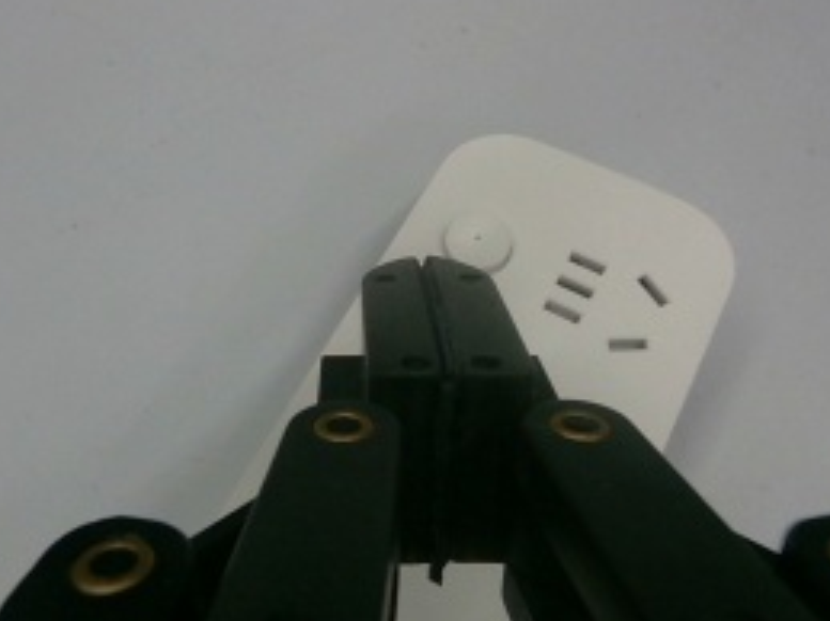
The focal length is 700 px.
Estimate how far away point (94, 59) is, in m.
0.226
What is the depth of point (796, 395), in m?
0.168
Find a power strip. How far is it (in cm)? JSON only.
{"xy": [604, 257], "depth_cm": 15.0}
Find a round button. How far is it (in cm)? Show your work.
Position in the image: (479, 241)
Edge pixels: (446, 229), (510, 250)
Size in the image = √((510 - 446)² + (250 - 229)²) = 67 px
Actual size ≈ 1.5 cm
Distance from the camera = focal length × actual size / size in the image = 700 × 1.5 / 67 = 15.7 cm
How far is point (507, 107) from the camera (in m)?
0.208
